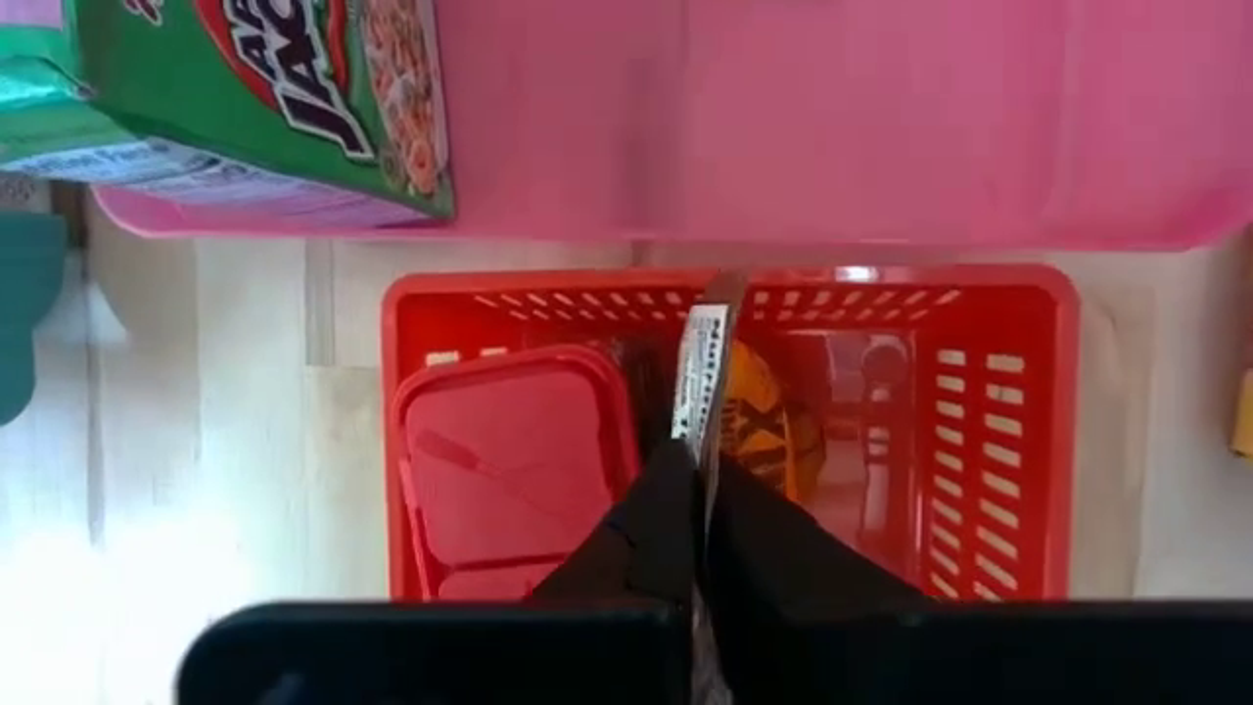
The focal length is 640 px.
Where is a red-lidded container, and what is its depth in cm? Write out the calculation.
Location: (511, 420)
Endpoints: (402, 488), (637, 458)
Apparent size = sqrt((637 - 402)^2 + (488 - 458)^2) = 237 px
Actual size: about 4.7 cm
Depth = focal length * actual size / apparent size = 640 * 4.7 / 237 = 12.7 cm
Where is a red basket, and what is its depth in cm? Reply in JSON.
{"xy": [921, 353], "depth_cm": 18.3}
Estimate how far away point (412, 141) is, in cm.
17.9
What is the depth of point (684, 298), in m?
0.147
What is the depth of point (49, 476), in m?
0.243
